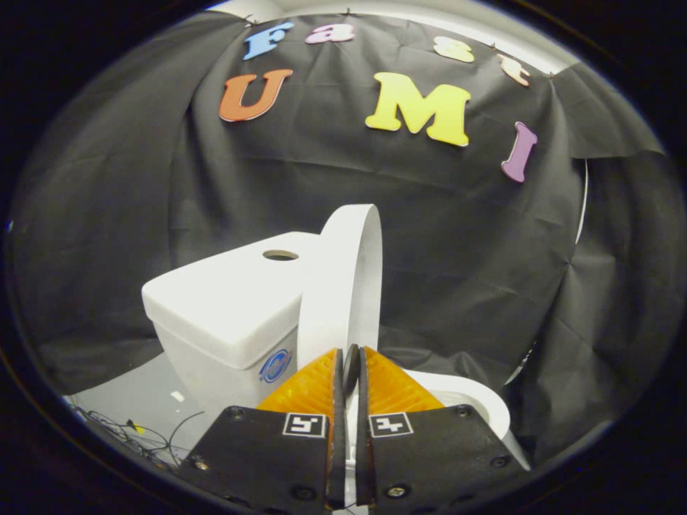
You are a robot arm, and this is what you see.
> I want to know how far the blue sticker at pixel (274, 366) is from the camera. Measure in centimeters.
16.2 cm
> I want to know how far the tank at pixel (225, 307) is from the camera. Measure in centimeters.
15.2 cm
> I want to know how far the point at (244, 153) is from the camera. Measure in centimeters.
81.0 cm
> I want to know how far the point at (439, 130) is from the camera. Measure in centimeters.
68.3 cm
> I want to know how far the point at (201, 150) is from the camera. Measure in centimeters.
79.0 cm
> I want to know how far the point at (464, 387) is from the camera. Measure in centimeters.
40.0 cm
